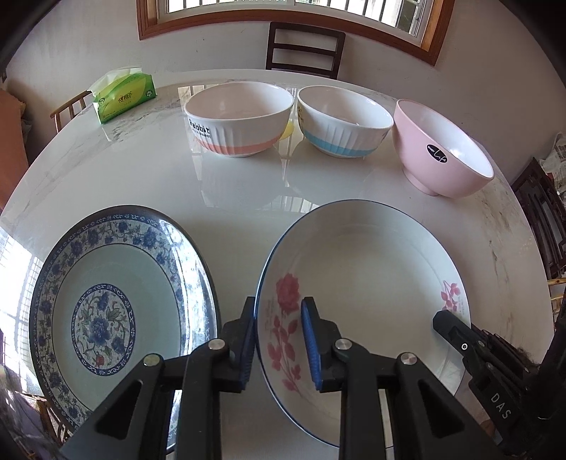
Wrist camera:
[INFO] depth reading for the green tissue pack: 256 mm
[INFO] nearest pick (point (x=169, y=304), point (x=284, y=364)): point (x=284, y=364)
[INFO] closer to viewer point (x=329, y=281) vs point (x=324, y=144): point (x=329, y=281)
